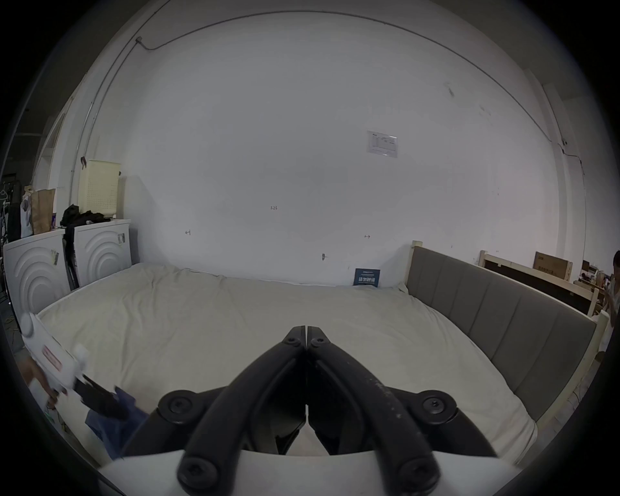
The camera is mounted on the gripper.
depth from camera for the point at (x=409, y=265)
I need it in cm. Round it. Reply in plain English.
Relative to the camera, the point at (x=409, y=265) sits at a depth of 109 cm.

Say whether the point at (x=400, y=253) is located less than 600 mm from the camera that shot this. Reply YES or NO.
NO

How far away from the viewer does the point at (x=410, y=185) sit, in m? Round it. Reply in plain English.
The camera sees the point at (x=410, y=185) at a depth of 1.09 m.

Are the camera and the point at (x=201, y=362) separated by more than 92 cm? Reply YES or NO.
NO

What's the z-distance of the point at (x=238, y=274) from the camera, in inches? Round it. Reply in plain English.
The range from the camera to the point at (x=238, y=274) is 47 in.

